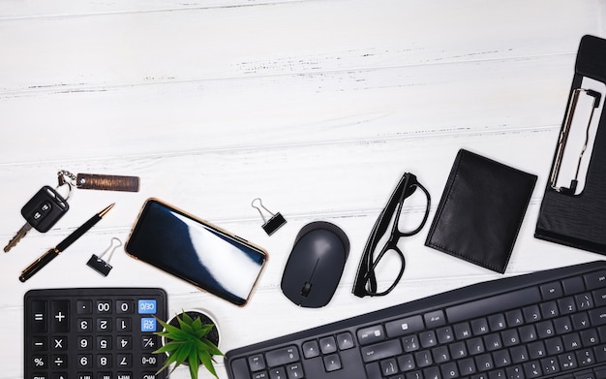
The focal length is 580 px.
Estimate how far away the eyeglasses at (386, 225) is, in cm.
94.4
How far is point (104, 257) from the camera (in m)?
0.935
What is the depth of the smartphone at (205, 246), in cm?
93.3
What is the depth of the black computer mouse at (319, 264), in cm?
91.7
